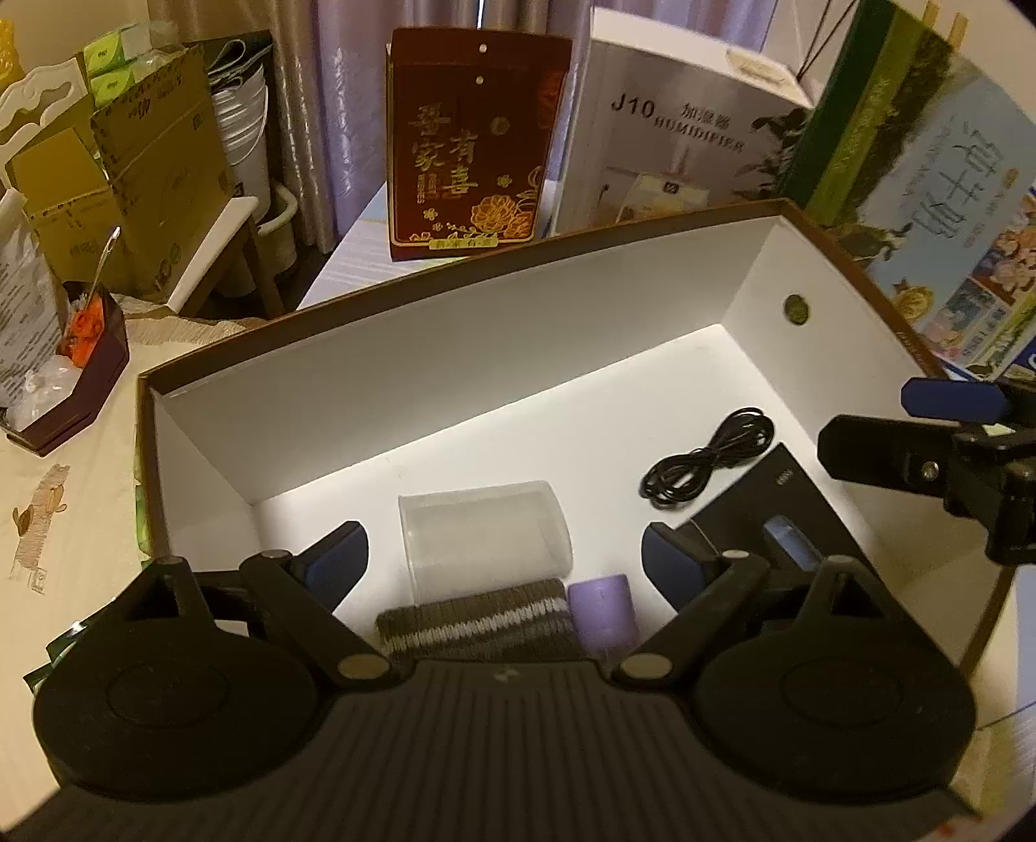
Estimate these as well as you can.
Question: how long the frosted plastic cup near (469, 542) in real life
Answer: Measured end to end, the frosted plastic cup near (469, 542) is approximately 74 millimetres.

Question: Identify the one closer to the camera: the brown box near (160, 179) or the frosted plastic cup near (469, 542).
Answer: Of the brown box near (160, 179) and the frosted plastic cup near (469, 542), nearest the camera position is the frosted plastic cup.

